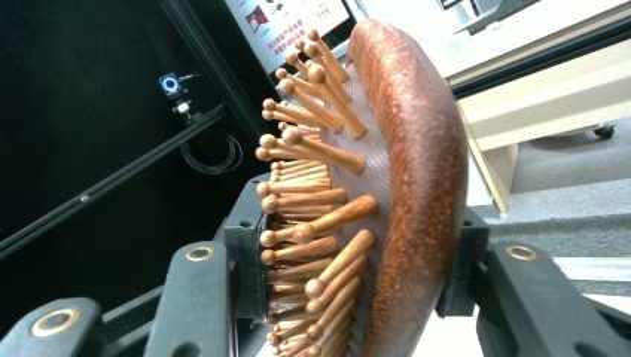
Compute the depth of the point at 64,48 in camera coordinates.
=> 43.3 in.
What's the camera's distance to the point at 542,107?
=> 43.8 in.
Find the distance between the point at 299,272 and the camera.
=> 3.4 in.
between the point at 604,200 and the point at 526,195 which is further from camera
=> The point at 526,195.
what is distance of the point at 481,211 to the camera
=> 57.3 in.
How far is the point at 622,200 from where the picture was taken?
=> 45.6 in.
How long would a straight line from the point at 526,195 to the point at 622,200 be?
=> 12.7 in.
